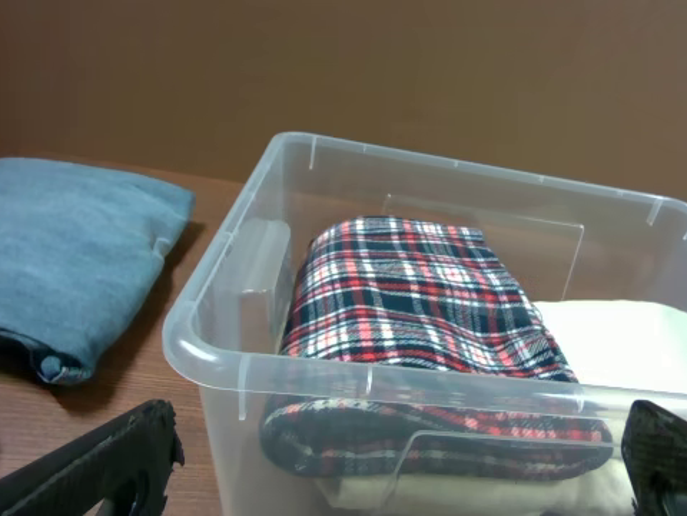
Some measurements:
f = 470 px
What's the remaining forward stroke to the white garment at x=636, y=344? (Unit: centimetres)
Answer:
21.6
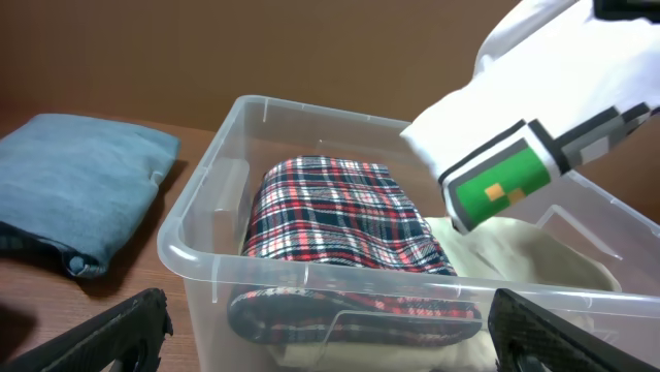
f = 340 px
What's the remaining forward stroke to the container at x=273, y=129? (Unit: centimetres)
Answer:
31.1
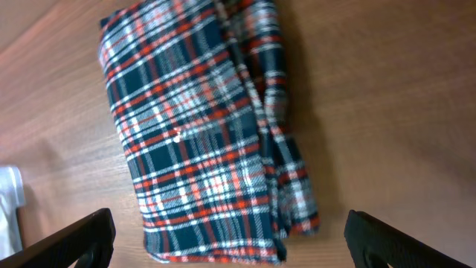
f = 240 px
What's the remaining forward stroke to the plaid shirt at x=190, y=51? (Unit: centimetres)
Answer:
13.1
